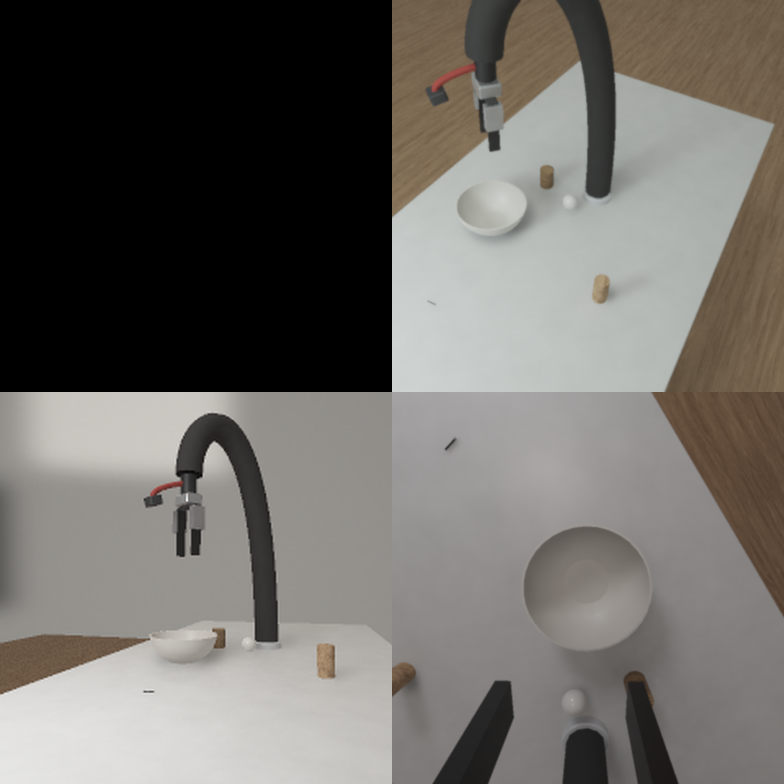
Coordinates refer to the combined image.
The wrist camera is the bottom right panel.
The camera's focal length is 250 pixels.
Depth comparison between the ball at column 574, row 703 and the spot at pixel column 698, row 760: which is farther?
spot at pixel column 698, row 760

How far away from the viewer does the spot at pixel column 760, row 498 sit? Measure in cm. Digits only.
109.2

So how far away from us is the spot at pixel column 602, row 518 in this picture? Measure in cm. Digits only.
37.6

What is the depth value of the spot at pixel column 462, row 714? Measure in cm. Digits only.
45.2

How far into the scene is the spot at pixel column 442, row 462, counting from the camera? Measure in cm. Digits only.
35.6

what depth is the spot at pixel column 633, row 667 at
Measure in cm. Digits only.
43.5

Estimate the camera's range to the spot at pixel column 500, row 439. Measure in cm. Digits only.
35.1

